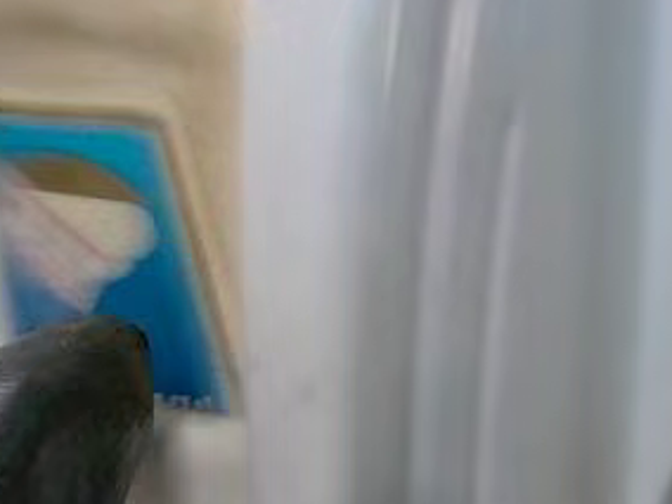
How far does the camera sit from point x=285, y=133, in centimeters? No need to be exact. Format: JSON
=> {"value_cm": 9}
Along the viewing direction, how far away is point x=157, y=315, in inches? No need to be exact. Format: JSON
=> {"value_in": 4}
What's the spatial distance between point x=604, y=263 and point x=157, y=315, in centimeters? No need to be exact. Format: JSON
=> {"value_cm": 5}
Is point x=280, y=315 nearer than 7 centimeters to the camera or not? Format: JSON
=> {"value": false}
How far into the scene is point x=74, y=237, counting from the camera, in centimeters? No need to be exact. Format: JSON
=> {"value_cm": 12}
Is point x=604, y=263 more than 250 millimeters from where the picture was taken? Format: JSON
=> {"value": false}
